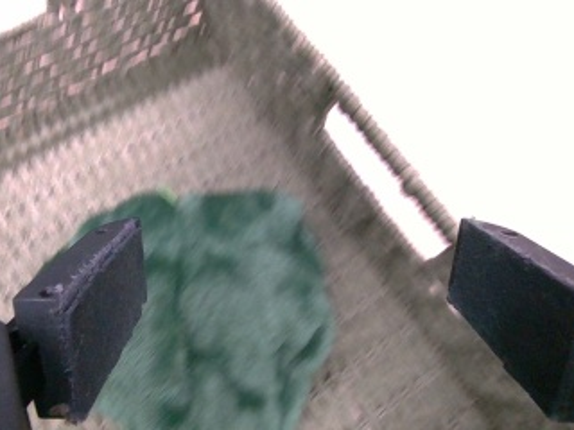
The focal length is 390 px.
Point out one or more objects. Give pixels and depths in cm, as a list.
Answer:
- green cloth (225, 296): 23.5 cm

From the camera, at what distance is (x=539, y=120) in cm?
29.1

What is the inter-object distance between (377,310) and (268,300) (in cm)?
6.8

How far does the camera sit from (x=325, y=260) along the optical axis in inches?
9.91

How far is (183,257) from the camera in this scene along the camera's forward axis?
24.0 centimetres

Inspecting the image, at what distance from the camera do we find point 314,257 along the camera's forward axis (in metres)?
0.25

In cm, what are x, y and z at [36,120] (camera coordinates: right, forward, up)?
(-18.3, 27.3, 6.9)

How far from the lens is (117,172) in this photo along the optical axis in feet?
0.87

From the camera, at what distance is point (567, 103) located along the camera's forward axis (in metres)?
0.30

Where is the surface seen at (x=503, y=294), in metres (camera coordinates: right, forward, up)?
(0.045, 0.083, -0.017)

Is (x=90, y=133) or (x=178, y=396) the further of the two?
(x=90, y=133)

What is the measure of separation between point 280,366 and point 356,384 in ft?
0.15

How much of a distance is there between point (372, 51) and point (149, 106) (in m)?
0.17

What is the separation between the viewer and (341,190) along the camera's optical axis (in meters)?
0.23

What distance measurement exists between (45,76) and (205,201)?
14.2cm

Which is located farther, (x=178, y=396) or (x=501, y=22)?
(x=501, y=22)

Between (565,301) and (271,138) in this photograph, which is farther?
(271,138)

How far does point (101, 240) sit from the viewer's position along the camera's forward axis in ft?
0.27
